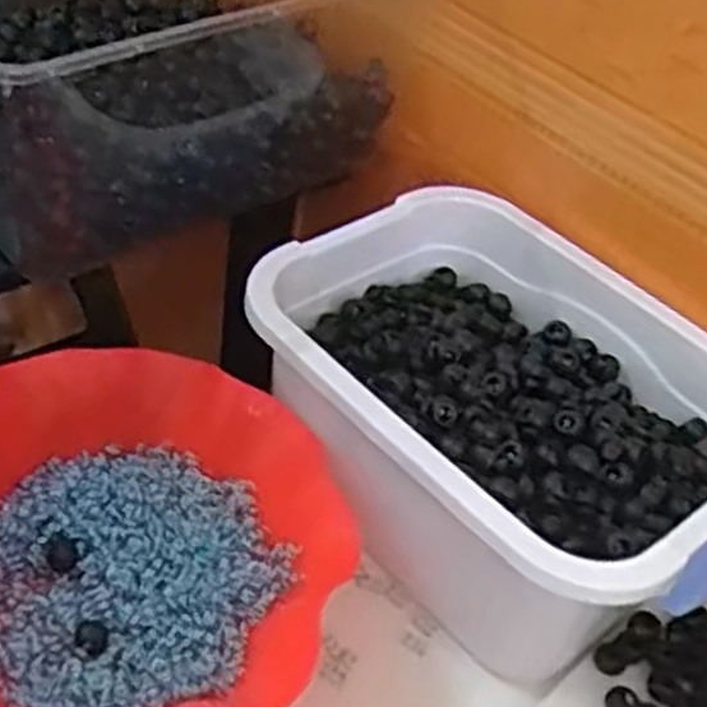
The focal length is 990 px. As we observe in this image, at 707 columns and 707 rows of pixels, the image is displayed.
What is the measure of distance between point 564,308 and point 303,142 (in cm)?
18.1

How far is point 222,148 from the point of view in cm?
54.9

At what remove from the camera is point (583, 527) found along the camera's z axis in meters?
0.47

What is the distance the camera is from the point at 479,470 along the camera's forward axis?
0.46 m

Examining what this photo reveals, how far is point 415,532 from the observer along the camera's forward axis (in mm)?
521

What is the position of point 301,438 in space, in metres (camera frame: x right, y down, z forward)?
(-0.027, 0.043, 0.511)

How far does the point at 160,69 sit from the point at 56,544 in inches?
10.84

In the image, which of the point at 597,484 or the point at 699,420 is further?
the point at 699,420

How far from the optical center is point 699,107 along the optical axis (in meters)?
0.50

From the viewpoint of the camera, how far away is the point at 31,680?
45.1 centimetres

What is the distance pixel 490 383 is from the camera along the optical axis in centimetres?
52.2

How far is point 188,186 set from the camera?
1.776 ft

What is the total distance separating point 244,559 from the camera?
0.50m

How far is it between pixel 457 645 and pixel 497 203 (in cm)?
24.8

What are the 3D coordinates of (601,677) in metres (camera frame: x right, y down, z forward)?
(0.120, 0.157, 0.503)

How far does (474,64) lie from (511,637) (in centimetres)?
32.6

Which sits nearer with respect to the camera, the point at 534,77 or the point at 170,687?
the point at 170,687

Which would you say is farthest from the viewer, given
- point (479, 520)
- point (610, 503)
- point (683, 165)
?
point (683, 165)

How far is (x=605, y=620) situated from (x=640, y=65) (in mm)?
281

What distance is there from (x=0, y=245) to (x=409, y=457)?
9.45 inches

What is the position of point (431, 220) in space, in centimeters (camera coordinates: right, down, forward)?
(4.6, -7.8, 58.5)

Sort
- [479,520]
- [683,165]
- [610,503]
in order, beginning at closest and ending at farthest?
[479,520] → [610,503] → [683,165]
